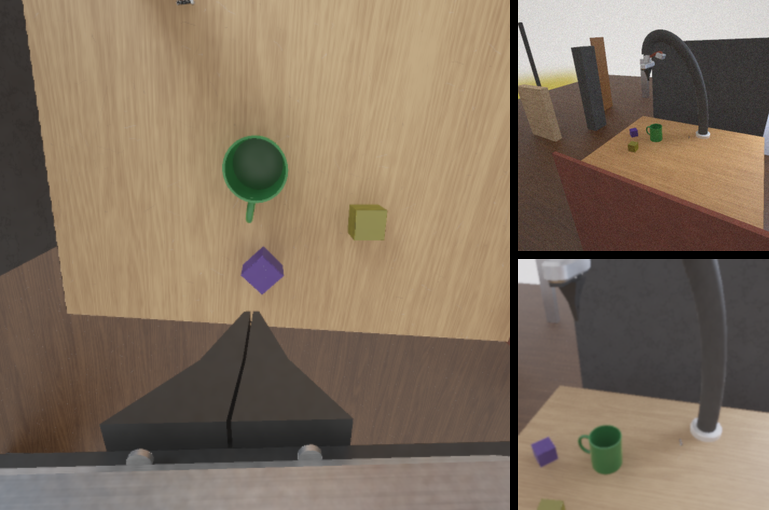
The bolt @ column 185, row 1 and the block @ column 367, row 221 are 37 cm apart.
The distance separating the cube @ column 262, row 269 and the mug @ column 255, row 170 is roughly 15 cm.
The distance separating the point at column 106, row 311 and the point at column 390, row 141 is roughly 53 cm.
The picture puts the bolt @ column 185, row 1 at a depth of 42 cm.
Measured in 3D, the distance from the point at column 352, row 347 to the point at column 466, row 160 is 104 cm.
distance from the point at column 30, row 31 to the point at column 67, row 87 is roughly 7 cm
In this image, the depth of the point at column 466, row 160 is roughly 46 cm.
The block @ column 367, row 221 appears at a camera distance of 46 cm.
